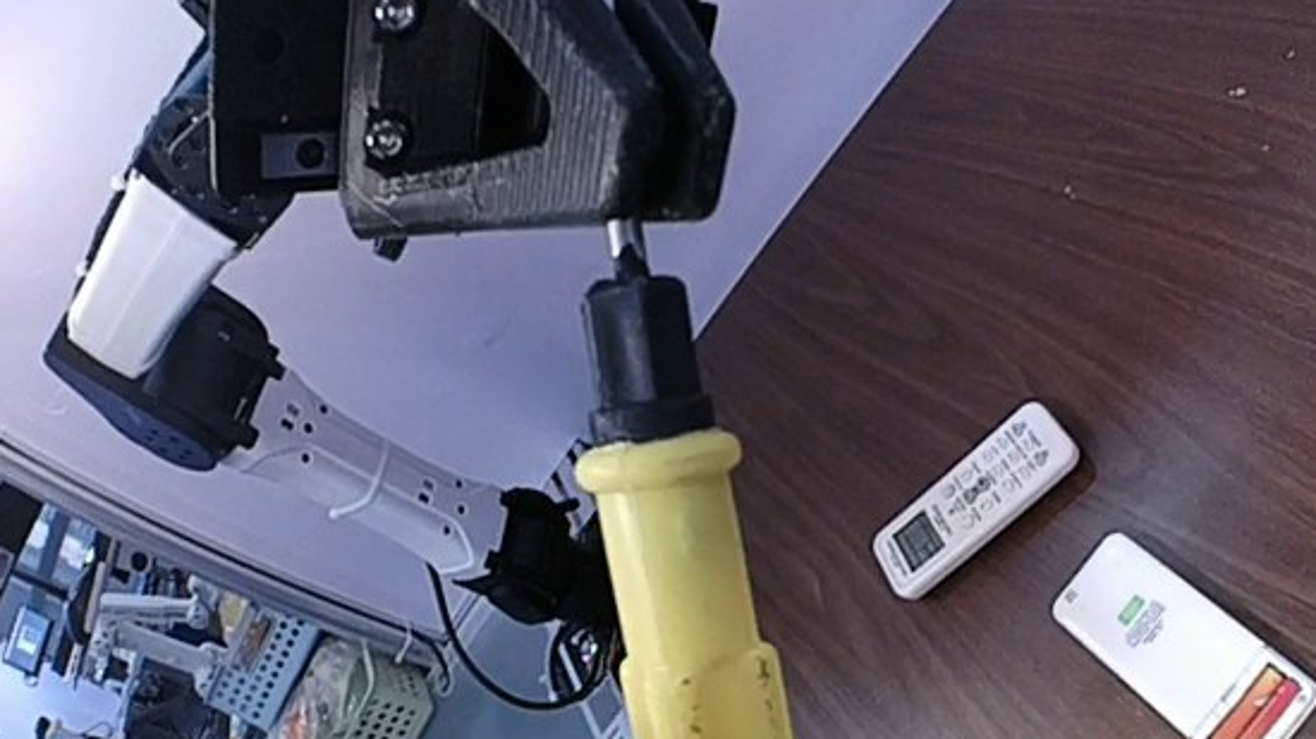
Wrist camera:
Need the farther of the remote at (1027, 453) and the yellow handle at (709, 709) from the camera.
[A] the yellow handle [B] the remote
B
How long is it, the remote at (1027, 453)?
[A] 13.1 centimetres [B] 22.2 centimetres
A
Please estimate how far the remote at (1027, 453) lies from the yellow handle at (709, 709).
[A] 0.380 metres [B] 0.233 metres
A
